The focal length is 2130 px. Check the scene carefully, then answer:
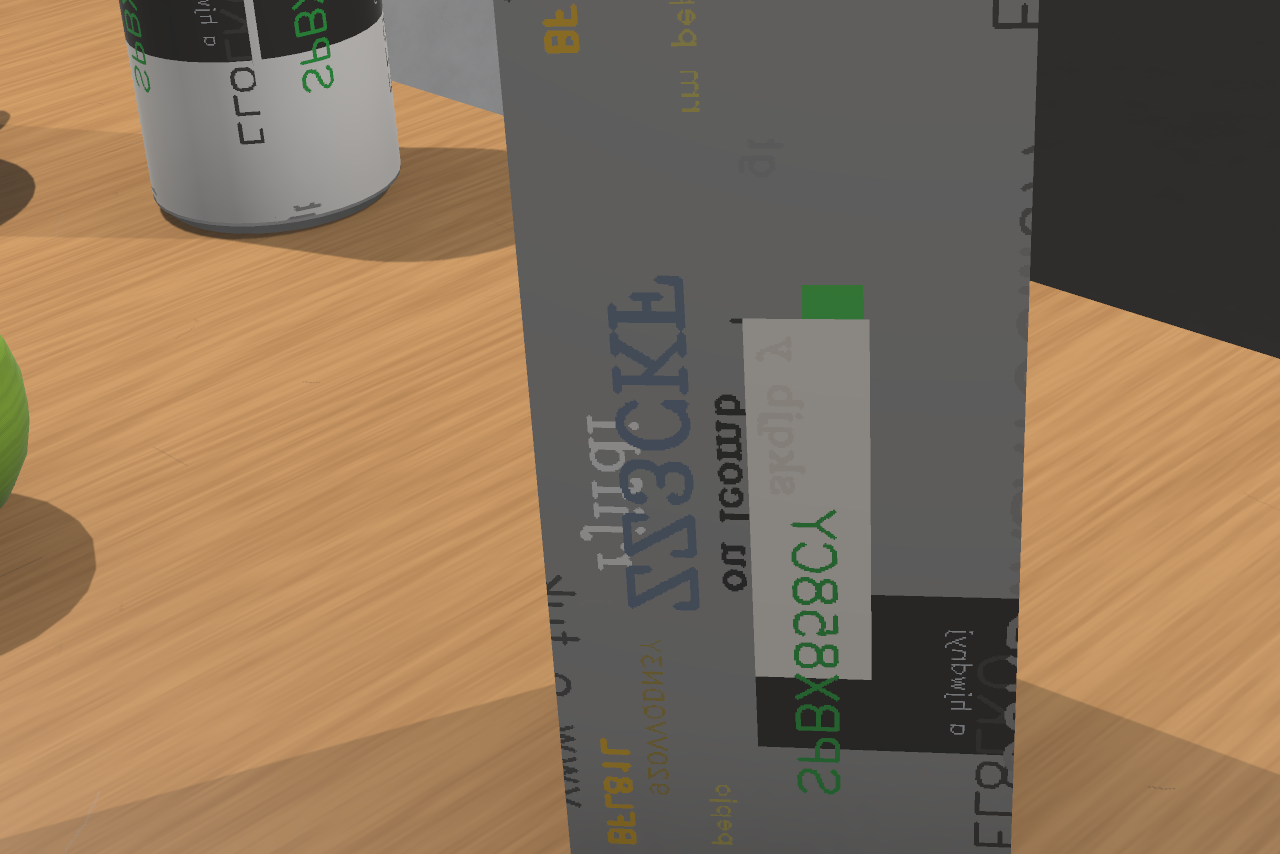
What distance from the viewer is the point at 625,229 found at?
29.2cm

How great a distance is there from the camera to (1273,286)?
2326 millimetres

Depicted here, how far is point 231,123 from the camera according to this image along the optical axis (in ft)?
1.949

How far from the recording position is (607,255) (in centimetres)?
29.4

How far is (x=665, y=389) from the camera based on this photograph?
11.94 inches

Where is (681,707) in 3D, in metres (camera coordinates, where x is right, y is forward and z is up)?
(0.006, 0.329, -0.043)

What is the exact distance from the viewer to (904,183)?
284mm

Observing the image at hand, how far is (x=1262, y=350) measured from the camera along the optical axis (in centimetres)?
219.3

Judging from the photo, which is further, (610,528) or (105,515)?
(105,515)

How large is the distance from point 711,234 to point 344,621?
17.0cm

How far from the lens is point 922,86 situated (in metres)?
0.277

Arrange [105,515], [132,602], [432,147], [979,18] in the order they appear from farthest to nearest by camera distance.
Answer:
[432,147] > [105,515] > [132,602] > [979,18]

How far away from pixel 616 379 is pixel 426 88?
251.8cm

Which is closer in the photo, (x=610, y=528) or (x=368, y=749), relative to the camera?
(x=610, y=528)

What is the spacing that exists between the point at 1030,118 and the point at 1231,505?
0.650 feet

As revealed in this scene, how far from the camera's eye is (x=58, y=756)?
1.300 ft

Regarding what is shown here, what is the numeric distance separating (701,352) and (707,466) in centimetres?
1.8

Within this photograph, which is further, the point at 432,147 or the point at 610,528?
the point at 432,147

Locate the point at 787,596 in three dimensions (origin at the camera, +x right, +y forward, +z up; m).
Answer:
(0.022, 0.317, -0.025)

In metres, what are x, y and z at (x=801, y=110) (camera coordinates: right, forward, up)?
(0.021, 0.281, 0.042)

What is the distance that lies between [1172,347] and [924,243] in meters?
0.248

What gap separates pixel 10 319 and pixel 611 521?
30.7 centimetres

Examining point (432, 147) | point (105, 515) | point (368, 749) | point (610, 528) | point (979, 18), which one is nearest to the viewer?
point (979, 18)
